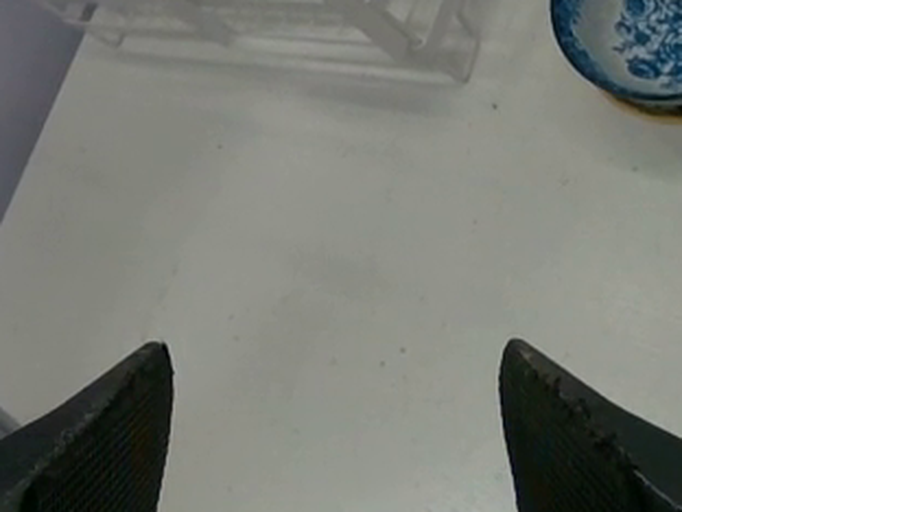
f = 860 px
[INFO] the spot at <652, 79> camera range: 403 millimeters.
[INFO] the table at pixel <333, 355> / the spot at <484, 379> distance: 106 millimeters.
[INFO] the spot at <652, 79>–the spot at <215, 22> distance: 299 millimeters.
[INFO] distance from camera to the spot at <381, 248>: 536 millimeters.
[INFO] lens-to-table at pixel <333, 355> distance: 534 millimeters.
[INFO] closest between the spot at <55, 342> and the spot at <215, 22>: The spot at <215, 22>.
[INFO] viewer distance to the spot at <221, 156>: 653 millimeters.
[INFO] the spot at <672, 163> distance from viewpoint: 437 millimeters.
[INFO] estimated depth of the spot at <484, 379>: 468 millimeters.
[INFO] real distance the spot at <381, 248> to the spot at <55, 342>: 324 millimeters.
